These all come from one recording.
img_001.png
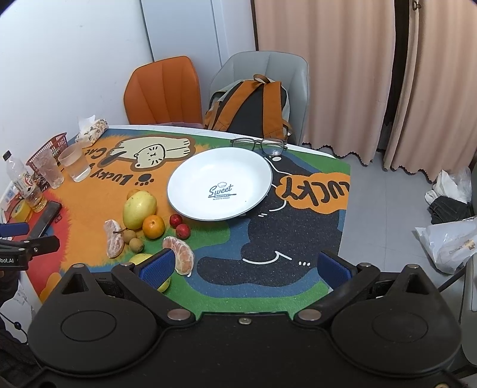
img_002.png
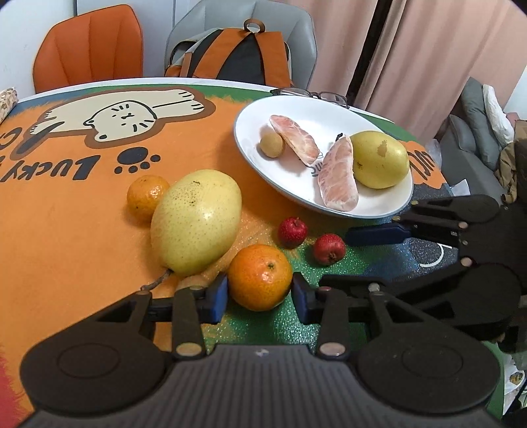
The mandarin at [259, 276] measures 1.6 inches across.
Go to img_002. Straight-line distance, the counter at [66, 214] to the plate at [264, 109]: 9.8 inches.
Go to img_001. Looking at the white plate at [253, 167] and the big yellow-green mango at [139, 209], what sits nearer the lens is the big yellow-green mango.
